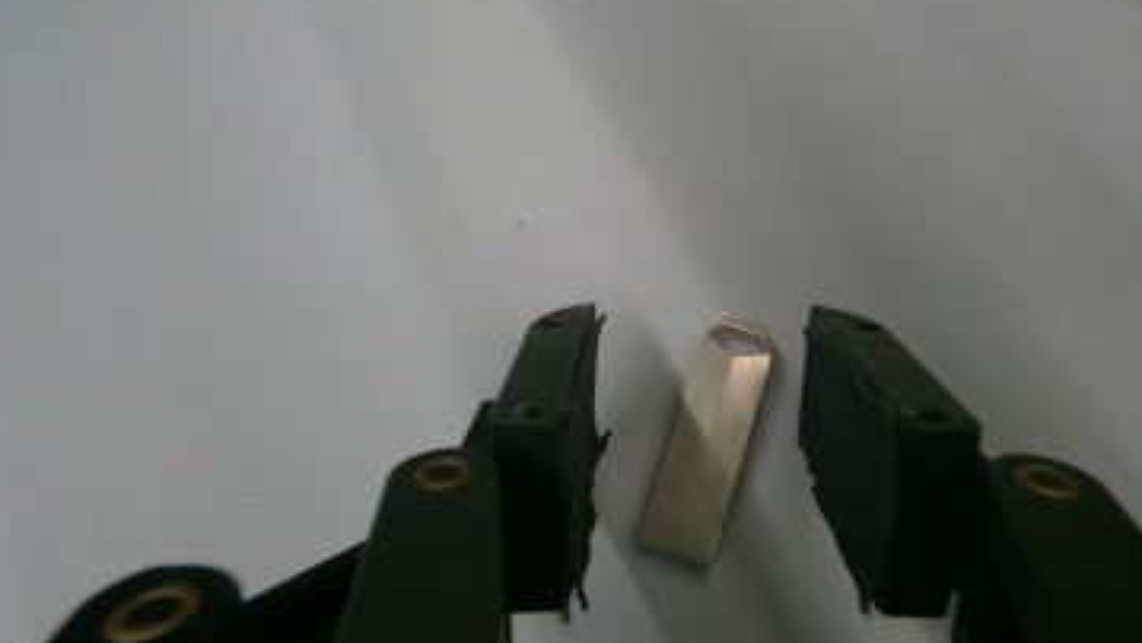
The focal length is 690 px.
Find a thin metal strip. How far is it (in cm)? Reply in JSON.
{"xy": [682, 529], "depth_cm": 10.5}
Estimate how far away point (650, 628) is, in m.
0.10
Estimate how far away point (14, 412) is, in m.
0.12
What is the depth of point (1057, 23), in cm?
13.8
